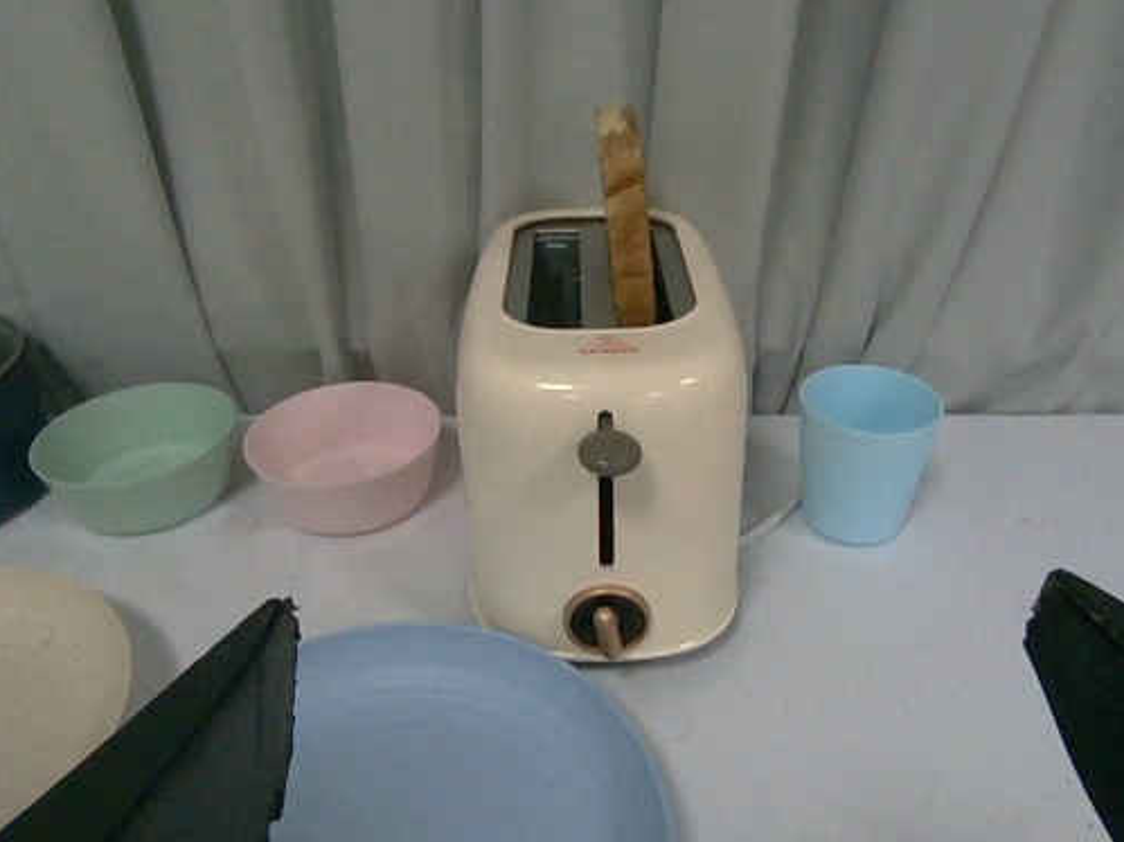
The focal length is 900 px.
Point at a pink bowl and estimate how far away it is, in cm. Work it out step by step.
Location: (341, 453)
Endpoints: (246, 459), (433, 459)
Size in pixels = 433 − 246 = 187 px
Actual size ≈ 11.3 cm
Distance = focal length × actual size / size in pixels = 900 × 11.3 / 187 = 54.4 cm
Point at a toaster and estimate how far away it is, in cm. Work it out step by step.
Location: (602, 431)
Endpoints: (460, 435), (744, 435)
Size in pixels = 744 − 460 = 284 px
Actual size ≈ 12.2 cm
Distance = focal length × actual size / size in pixels = 900 × 12.2 / 284 = 38.7 cm
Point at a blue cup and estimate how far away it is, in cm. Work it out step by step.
Location: (848, 446)
Endpoints: (871, 365), (871, 543)
Size in pixels = 543 − 365 = 178 px
Actual size ≈ 10.2 cm
Distance = focal length × actual size / size in pixels = 900 × 10.2 / 178 = 51.6 cm
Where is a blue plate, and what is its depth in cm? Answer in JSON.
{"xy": [476, 791], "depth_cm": 37.3}
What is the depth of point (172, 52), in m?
0.51
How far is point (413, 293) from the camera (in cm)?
56.7
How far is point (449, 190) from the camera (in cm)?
52.5
